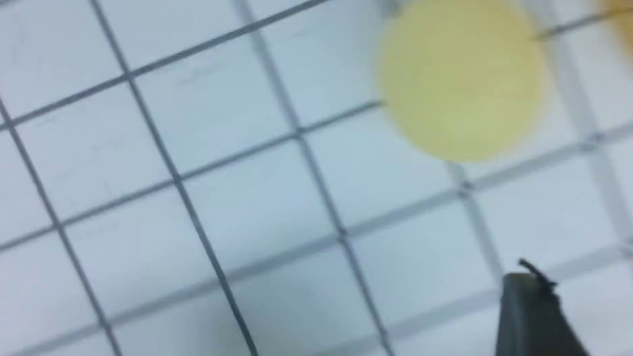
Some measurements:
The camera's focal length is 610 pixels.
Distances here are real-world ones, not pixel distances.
Input: How far apart, point to point, are pixel (278, 14) and pixel (555, 90)? No need to be exact.
Output: 9 cm
Input: Is pixel (214, 276) out past 10 cm from the camera? Reply YES or NO.
Output: YES
Input: Distance from camera to pixel (555, 90): does it exceed 9 cm? Reply YES or NO.
Output: YES
Input: What's the camera depth reading for pixel (143, 49)? No need to be exact.
Output: 20 cm
Input: If I drew a straight line from pixel (526, 64) to pixel (337, 10), how long would it be? No need to be exact.
Output: 6 cm
